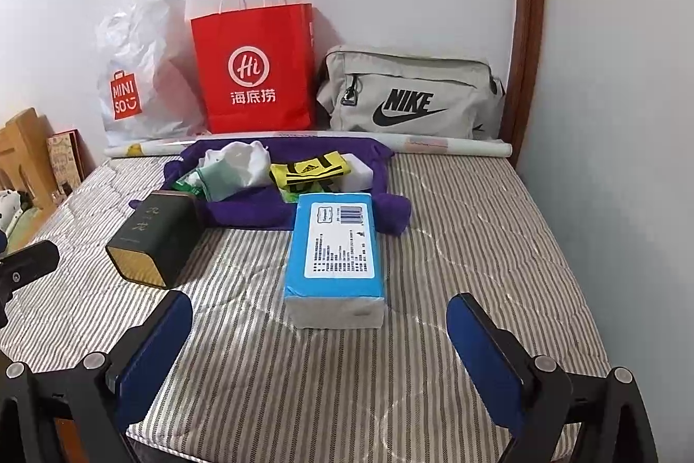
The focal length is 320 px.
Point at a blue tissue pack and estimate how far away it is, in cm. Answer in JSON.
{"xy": [334, 288], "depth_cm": 27.3}
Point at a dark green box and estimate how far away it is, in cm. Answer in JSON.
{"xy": [150, 250], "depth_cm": 31.6}
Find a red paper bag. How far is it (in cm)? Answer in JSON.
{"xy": [254, 53], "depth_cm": 56.3}
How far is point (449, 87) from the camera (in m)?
0.550
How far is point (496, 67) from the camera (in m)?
0.635
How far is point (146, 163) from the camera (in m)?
0.613
